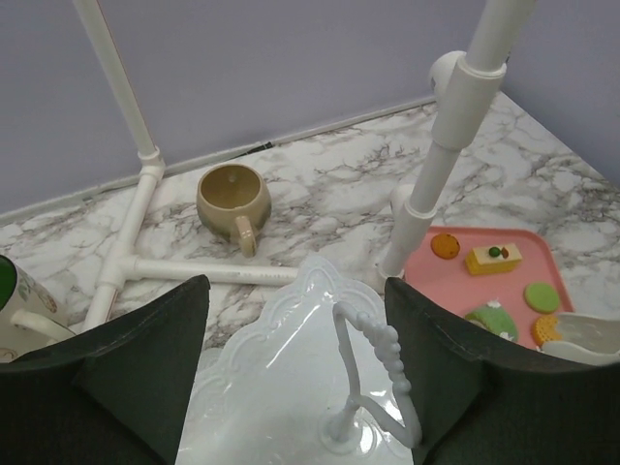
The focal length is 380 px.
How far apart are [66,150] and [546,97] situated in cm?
87.1

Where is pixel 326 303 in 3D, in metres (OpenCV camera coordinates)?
(0.008, 0.040, 0.228)

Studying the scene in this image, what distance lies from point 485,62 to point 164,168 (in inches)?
20.36

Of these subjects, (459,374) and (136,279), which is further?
(136,279)

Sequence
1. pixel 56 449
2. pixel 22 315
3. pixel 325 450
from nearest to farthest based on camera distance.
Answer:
pixel 56 449, pixel 325 450, pixel 22 315

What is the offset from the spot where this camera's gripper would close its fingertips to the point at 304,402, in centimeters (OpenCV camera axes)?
(0.2, 6.8, 4.9)

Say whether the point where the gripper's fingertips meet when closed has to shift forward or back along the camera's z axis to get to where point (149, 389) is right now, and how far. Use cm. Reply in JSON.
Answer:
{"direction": "back", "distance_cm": 5.3}

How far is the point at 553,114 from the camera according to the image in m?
0.753

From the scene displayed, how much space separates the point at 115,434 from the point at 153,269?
45.3 cm

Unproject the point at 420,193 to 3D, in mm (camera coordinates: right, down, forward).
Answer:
(101, -41, 357)

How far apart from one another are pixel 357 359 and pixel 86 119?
525 mm

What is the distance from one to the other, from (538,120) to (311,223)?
1.846 ft

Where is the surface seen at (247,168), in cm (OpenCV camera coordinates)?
(-9.1, -9.6, 52.5)

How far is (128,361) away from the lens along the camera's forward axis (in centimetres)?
8.5

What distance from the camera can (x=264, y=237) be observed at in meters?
0.565

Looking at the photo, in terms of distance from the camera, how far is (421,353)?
0.100 meters

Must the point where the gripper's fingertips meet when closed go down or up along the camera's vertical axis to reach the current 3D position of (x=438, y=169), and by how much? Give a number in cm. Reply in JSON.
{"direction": "up", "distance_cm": 7.8}

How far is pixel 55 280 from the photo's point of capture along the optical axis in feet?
1.684

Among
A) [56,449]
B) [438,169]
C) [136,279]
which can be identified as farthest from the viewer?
[136,279]

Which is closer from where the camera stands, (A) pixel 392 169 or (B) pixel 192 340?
(B) pixel 192 340

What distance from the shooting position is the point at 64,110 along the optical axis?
510mm

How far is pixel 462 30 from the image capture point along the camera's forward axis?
0.699 meters

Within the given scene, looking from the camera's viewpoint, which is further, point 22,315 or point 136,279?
point 136,279

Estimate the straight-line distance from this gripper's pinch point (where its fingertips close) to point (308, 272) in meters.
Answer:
0.088

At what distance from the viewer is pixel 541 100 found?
2.520ft

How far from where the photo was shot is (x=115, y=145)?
581mm

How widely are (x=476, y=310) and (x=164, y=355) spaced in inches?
17.25
